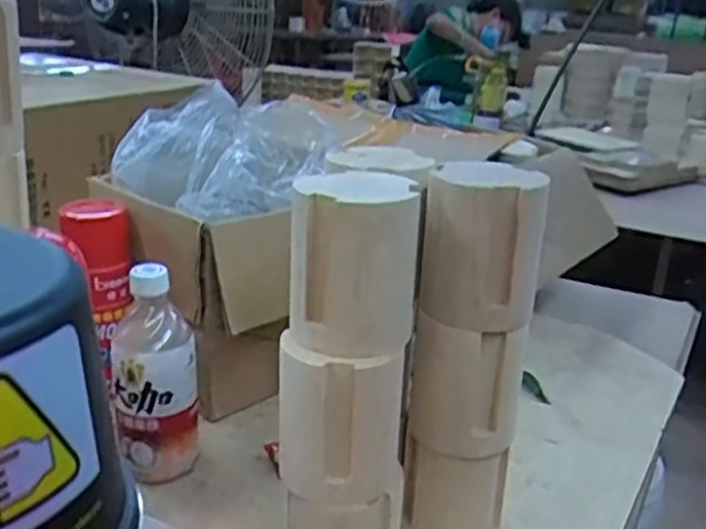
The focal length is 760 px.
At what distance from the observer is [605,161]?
194.2 cm

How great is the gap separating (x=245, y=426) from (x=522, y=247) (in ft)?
1.217

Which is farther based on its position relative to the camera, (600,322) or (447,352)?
(600,322)

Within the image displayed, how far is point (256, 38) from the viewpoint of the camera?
5.188ft

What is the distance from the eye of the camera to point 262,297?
2.161ft

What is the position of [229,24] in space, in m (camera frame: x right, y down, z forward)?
(-0.259, -0.504, 1.584)

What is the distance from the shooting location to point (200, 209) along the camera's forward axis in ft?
2.490

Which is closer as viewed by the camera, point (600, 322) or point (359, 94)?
point (600, 322)

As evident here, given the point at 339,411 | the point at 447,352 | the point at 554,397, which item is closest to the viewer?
the point at 339,411

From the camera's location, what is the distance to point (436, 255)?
1.636 ft

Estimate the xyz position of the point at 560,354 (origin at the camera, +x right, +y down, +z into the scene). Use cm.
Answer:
(25.3, 10.9, 91.9)

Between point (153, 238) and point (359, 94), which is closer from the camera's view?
point (153, 238)

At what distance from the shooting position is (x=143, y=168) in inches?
30.88

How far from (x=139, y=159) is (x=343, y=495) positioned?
0.450 metres

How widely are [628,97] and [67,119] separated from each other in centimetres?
209.5

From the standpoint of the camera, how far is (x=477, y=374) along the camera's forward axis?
52.6 cm

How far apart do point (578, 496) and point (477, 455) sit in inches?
7.22

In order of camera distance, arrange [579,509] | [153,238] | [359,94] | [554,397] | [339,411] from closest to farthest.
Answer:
[339,411]
[579,509]
[153,238]
[554,397]
[359,94]

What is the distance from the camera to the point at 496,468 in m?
0.551

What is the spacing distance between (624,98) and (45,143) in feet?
6.985

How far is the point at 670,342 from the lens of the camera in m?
1.004

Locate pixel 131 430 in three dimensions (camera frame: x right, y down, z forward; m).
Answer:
(-0.186, 0.139, 0.635)

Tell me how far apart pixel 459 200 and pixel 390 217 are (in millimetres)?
64
